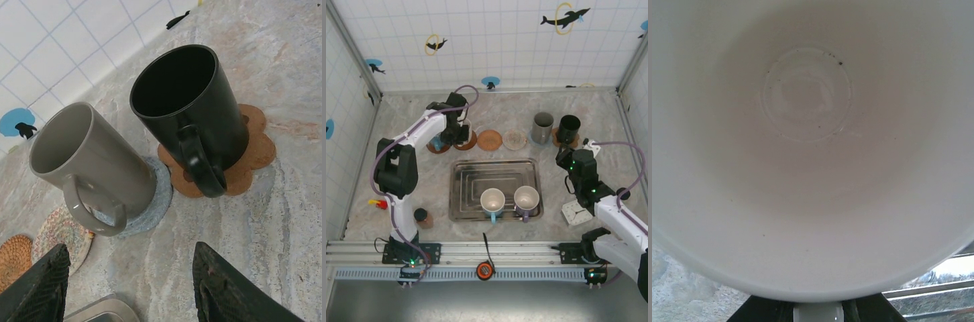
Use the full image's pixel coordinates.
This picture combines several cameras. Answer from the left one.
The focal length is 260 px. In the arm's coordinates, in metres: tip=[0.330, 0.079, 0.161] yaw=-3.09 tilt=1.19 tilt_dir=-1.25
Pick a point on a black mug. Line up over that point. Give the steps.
Black mug: pixel (193, 107)
Spot straight below the gripper: (245, 310)
Error right in the image ≈ 0.021 m (measured in the arm's xy plane; from this camera angle, the point appears left of the landing spot)
Error up in the image ≈ 0.117 m
Image right, in the arm's axes = (cos(yaw), sin(yaw)) = (cos(-3.09), sin(-3.09)) = (-0.999, -0.052)
Image up, in the arm's axes = (-sin(yaw), cos(yaw)) = (0.052, -0.999)
Move = error right × image right + error up × image up = 0.021 × (-0.999, -0.052) + 0.117 × (0.052, -0.999) = (-0.015, -0.118) m
Goal = tip + move = (0.330, 0.079) + (-0.015, -0.118) = (0.315, -0.039) m
Length of the move = √((-0.015)² + (-0.118)²) = 0.119 m
Lined up before moving (within 0.02 m)? 0.119 ≥ 0.02, so no
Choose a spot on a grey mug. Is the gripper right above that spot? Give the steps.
Grey mug: pixel (92, 164)
Spot straight below the gripper: (245, 310)
Error right in the image ≈ -0.071 m
Error up in the image ≈ 0.103 m
Image right, in the arm's axes = (cos(yaw), sin(yaw)) = (cos(-3.09), sin(-3.09)) = (-0.999, -0.052)
Image up, in the arm's axes = (-sin(yaw), cos(yaw)) = (0.052, -0.999)
Move = error right × image right + error up × image up = -0.071 × (-0.999, -0.052) + 0.103 × (0.052, -0.999) = (0.076, -0.099) m
Goal = tip + move = (0.330, 0.079) + (0.076, -0.099) = (0.406, -0.020) m
Length of the move = √(0.076² + (-0.099)²) = 0.125 m
Lined up (within 0.02 m)? 0.125 ≥ 0.02, so no
